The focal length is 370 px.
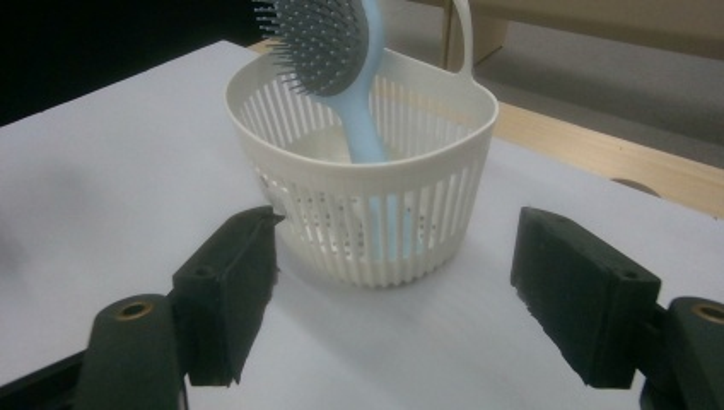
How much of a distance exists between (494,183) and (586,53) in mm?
2166

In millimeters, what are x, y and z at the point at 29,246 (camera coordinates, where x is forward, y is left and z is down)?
(279, 251, 32)

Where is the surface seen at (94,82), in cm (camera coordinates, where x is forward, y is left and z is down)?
(51.6, 37.4, -17.1)

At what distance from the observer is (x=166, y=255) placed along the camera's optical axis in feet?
0.869

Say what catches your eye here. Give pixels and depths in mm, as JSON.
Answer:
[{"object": "basket", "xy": [367, 190], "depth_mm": 172}]

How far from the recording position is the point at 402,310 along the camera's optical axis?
0.222 m

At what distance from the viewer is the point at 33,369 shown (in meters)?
0.209

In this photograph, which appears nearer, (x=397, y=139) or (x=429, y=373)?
(x=429, y=373)

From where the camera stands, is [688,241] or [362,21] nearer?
[362,21]

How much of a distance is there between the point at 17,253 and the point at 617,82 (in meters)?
2.179

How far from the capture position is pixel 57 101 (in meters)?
0.496

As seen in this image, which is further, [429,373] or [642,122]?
[642,122]

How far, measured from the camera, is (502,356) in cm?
19.8

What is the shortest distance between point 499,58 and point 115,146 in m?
2.031

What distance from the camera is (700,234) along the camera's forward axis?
0.248 metres

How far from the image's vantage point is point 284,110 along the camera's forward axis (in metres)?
0.277

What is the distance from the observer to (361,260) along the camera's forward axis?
21.9cm

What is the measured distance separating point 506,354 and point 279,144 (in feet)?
0.678
